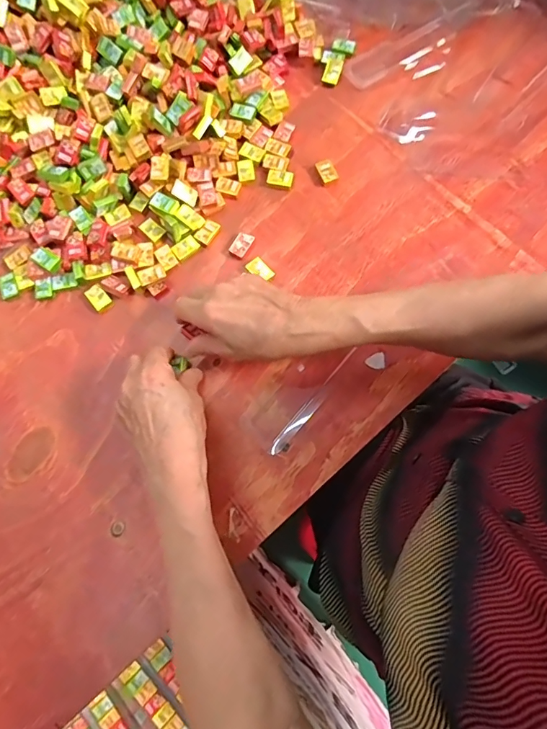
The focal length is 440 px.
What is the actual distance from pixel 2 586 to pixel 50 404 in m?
0.156

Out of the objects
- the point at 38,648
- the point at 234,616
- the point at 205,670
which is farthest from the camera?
the point at 38,648

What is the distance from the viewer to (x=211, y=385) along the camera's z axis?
1.348 feet

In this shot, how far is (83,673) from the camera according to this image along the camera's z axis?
357 millimetres

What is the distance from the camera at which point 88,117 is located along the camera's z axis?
0.449m

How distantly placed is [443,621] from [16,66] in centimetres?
63.0

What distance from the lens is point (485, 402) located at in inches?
18.33

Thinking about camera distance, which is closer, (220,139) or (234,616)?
(234,616)

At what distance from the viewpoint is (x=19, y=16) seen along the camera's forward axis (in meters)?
0.458

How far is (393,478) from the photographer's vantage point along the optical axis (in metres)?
0.425

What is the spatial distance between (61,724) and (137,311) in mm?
343

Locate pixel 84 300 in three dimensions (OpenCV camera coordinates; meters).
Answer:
(-0.186, -0.064, 0.435)

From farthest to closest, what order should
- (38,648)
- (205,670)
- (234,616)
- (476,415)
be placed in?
(476,415) > (38,648) > (234,616) > (205,670)

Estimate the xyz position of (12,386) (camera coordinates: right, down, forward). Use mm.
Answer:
(-246, 20, 417)

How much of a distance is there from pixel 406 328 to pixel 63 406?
31.2 cm

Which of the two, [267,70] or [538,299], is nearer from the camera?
[538,299]

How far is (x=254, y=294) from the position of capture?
13.77 inches

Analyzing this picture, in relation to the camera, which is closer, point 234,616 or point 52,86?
point 234,616

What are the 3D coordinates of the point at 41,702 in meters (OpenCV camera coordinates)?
(-0.182, 0.265, 0.351)

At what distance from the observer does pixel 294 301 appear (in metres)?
0.347

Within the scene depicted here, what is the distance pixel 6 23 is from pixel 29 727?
0.646 m

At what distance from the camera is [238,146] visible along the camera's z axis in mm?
474

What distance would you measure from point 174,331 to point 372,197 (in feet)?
0.811
